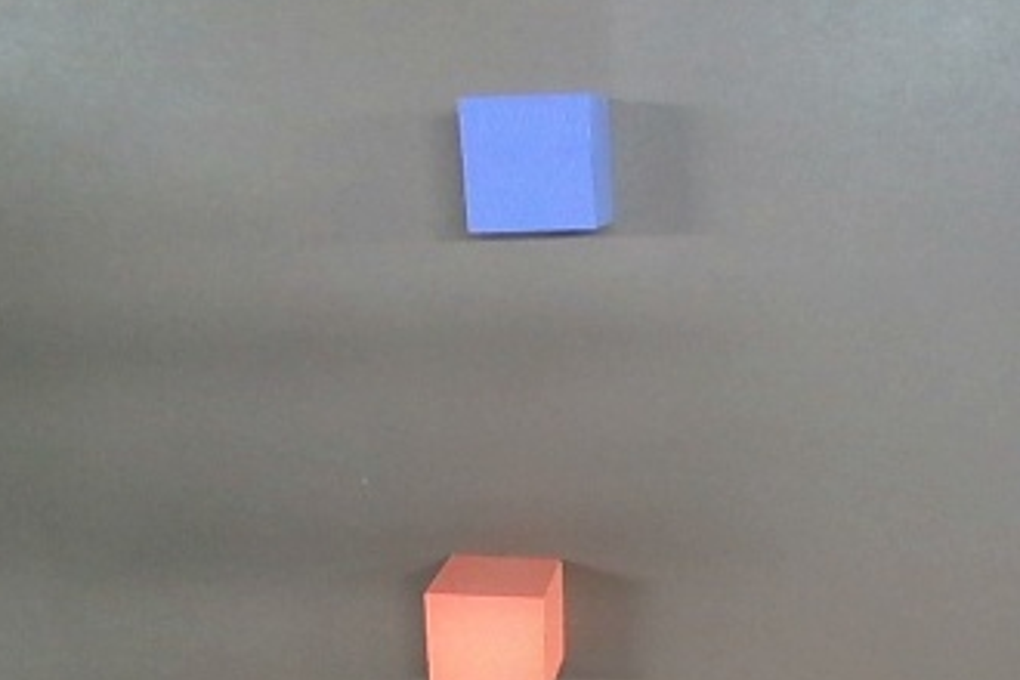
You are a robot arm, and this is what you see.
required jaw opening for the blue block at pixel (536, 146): 2.6 inches
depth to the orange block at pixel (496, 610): 24.0 inches
